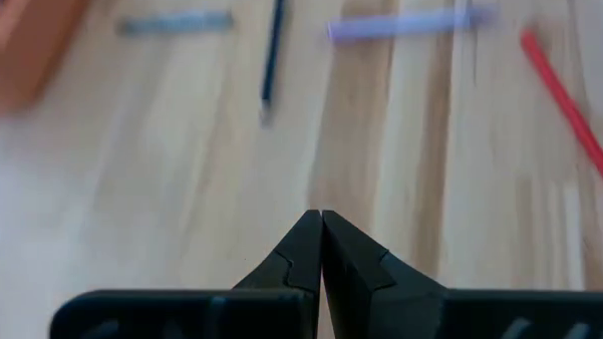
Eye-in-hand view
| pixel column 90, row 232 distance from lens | 8 inches. |
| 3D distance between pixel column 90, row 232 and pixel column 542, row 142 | 12 inches. |
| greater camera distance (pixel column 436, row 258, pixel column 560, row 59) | Pixel column 560, row 59. |
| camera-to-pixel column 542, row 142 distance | 9 inches. |
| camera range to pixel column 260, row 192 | 8 inches. |
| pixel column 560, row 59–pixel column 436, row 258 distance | 7 inches. |
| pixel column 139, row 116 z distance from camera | 9 inches. |
